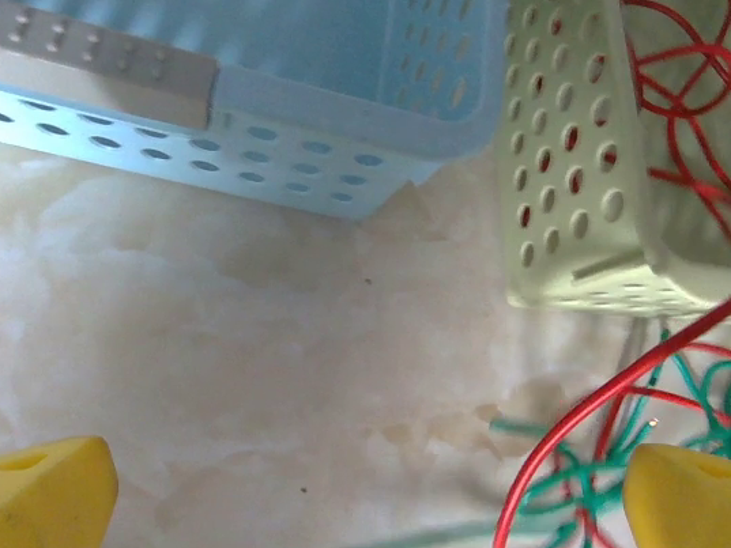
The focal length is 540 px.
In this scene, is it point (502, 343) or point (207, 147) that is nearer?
point (207, 147)

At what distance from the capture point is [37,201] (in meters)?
0.171

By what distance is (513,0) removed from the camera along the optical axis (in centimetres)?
21.8

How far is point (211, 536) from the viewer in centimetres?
16.1

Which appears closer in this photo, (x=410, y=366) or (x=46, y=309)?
(x=46, y=309)

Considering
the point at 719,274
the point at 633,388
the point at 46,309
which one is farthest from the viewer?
the point at 633,388

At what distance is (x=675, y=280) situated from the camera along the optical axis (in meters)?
0.130

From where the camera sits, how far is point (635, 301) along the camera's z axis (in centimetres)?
18.0

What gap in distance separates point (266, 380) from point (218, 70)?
10.2cm

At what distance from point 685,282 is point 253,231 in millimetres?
133

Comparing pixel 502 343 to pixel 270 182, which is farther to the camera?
pixel 502 343

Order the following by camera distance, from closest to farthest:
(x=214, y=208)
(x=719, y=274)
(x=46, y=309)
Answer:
(x=719, y=274)
(x=46, y=309)
(x=214, y=208)

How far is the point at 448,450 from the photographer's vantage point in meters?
0.188

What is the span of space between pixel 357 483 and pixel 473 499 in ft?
0.140

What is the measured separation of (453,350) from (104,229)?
12.8 cm

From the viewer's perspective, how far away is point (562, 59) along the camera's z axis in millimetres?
185

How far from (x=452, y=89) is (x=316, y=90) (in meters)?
0.048

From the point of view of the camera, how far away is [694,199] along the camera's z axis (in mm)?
252

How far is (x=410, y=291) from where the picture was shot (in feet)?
0.656

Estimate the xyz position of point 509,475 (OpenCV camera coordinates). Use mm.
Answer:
(52, 73, 193)

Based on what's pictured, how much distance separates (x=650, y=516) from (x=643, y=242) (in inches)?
2.89

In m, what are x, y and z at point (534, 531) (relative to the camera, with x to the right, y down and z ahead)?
(0.060, 0.092, 0.190)

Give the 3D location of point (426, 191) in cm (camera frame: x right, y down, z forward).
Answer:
(2.4, -3.3, 21.4)
